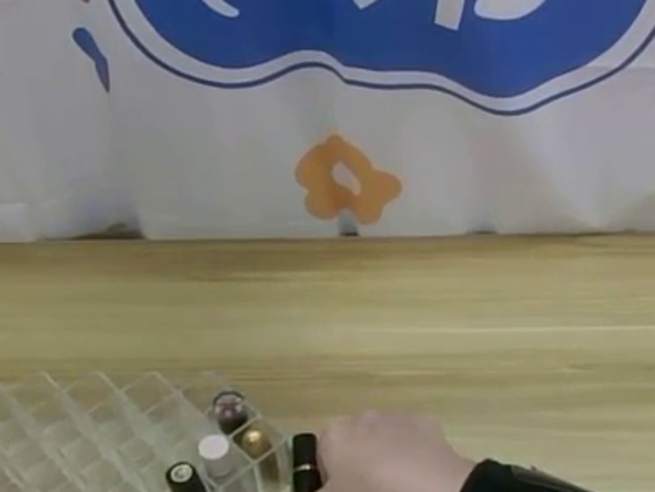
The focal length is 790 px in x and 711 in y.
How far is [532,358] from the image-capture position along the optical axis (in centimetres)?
61.9

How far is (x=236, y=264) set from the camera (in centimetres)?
72.1

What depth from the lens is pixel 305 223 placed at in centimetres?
73.0

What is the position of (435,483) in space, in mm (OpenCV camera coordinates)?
(59, 145, 423)

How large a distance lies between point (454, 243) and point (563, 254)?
9.9 centimetres

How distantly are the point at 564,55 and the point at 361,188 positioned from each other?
20.3 cm

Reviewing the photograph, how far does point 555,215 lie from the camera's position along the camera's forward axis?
71.9 centimetres

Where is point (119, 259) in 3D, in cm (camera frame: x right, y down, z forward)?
(-19.0, 1.5, 73.9)

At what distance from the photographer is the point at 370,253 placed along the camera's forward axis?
72.6 centimetres

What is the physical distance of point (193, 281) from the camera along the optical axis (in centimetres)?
70.6

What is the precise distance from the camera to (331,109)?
628 mm

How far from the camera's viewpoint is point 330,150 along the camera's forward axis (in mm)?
672

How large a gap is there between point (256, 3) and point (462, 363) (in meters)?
0.329

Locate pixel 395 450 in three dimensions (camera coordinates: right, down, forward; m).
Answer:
(0.040, 0.133, 0.452)

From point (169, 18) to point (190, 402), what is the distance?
0.286 m

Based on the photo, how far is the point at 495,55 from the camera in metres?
0.580
